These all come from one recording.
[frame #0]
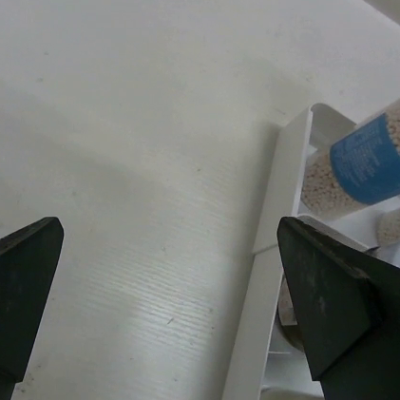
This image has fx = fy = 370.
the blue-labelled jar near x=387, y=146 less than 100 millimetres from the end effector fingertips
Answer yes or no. No
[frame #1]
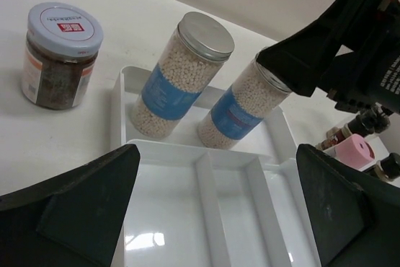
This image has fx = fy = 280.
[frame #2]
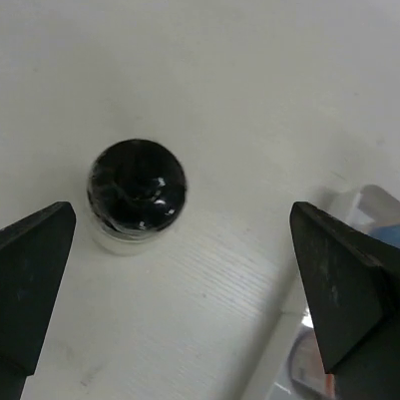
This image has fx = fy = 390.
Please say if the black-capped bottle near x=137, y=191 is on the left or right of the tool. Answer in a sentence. Measured against the claw, the black-capped bottle near x=137, y=191 lies left.
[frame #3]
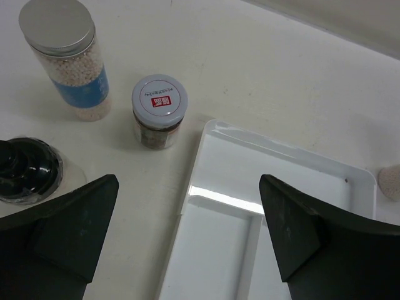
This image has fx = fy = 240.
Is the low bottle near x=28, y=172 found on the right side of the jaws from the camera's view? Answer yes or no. No
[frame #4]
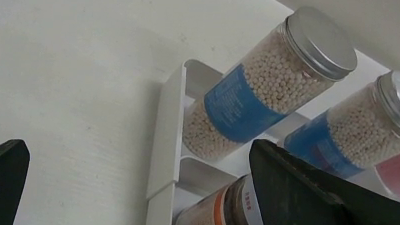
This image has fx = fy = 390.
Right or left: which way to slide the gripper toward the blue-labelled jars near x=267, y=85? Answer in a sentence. From the hand's current position, the blue-labelled jars near x=267, y=85 are to the right.
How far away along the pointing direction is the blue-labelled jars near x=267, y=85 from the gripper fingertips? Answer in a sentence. The along-axis distance from the fingertips to the blue-labelled jars near x=267, y=85 works out to 109 millimetres.
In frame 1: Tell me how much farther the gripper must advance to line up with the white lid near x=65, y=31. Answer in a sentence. The along-axis distance from the fingertips to the white lid near x=65, y=31 works out to 137 millimetres.
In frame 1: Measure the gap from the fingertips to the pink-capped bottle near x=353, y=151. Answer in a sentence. The straight-line distance between the gripper tips and the pink-capped bottle near x=353, y=151 is 314 millimetres.
